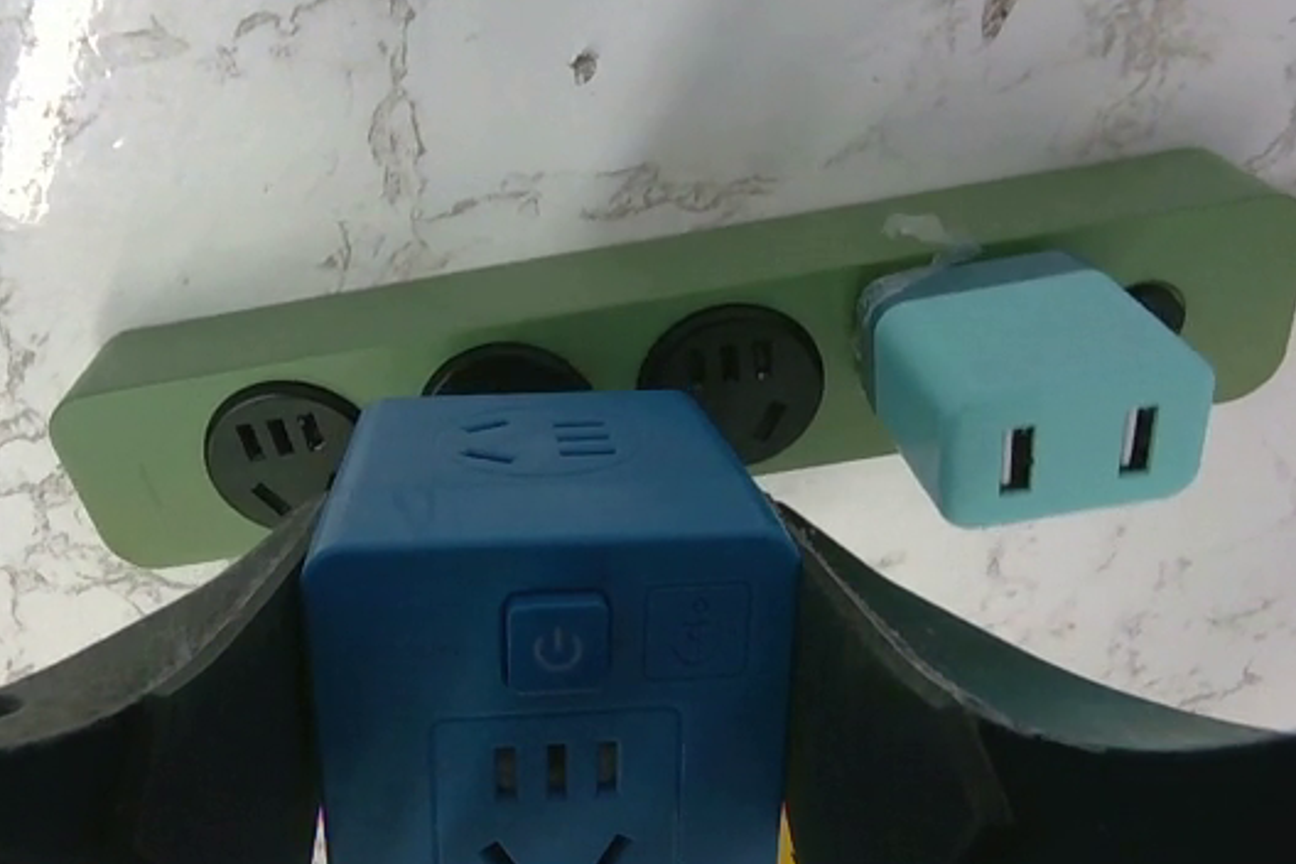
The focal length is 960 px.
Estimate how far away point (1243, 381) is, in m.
0.192
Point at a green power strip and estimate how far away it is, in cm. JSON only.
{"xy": [1176, 219], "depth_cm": 17.5}
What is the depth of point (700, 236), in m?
0.201
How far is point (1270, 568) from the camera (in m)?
0.256
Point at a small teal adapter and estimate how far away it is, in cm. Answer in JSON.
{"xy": [1029, 391], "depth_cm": 14.0}
